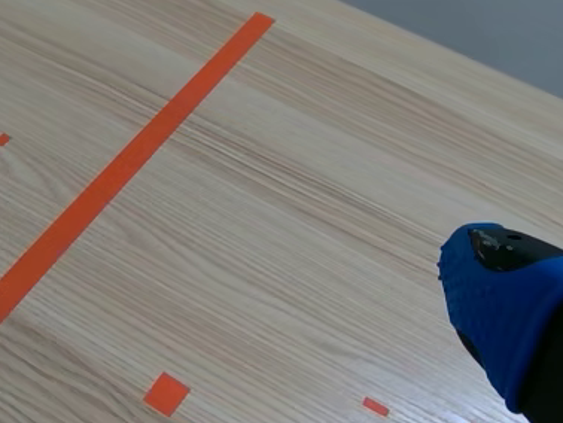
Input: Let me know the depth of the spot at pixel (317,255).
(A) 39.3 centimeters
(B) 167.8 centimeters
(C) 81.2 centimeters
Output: (A)
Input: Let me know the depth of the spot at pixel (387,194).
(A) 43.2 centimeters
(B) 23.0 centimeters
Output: (A)
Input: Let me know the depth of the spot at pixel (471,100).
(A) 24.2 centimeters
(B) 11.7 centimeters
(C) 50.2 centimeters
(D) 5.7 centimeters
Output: (C)
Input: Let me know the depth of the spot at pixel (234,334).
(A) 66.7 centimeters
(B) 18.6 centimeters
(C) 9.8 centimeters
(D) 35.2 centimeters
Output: (D)
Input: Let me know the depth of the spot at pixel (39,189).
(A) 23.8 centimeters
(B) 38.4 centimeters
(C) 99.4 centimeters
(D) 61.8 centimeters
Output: (B)
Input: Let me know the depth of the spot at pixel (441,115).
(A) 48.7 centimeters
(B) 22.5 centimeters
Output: (A)
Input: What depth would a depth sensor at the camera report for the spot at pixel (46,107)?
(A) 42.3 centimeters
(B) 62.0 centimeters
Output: (A)
